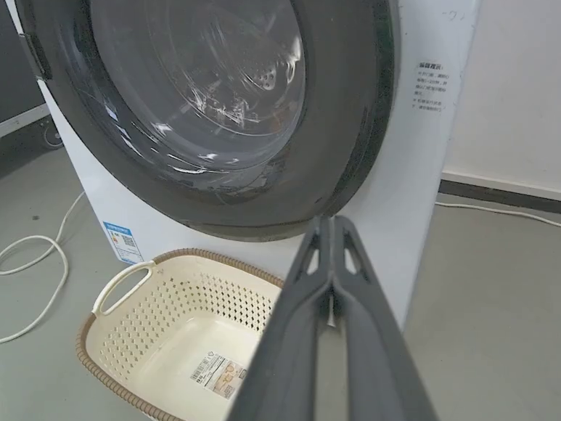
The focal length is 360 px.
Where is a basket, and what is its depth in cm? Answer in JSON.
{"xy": [168, 345], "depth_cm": 64.5}
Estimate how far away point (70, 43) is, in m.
0.454
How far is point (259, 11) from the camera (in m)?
0.399
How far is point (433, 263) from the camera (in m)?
0.814
